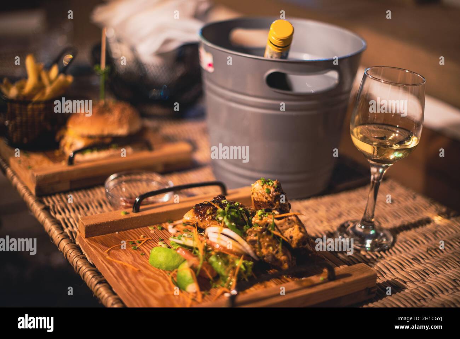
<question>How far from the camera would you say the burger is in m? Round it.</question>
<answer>0.94 m</answer>
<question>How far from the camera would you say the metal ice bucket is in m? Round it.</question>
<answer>0.84 m</answer>
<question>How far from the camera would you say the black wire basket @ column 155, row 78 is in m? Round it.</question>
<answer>1.08 m</answer>
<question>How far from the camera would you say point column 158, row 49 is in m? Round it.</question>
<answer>1.07 m</answer>
